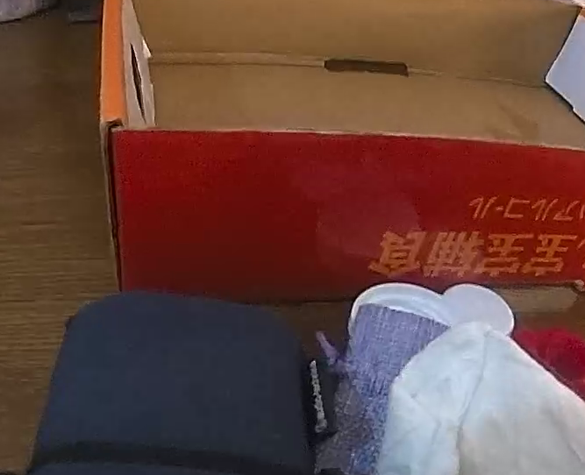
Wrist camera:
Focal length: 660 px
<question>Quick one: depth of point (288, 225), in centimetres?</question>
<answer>Around 21.0 cm.</answer>
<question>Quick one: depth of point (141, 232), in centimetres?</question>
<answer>Around 20.0 cm.</answer>
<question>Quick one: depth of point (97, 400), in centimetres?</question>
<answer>Around 14.4 cm.</answer>
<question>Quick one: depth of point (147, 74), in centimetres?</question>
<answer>Around 37.0 cm.</answer>
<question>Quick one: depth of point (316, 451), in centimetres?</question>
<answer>Around 16.1 cm.</answer>
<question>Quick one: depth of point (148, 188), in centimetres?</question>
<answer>Around 19.0 cm.</answer>
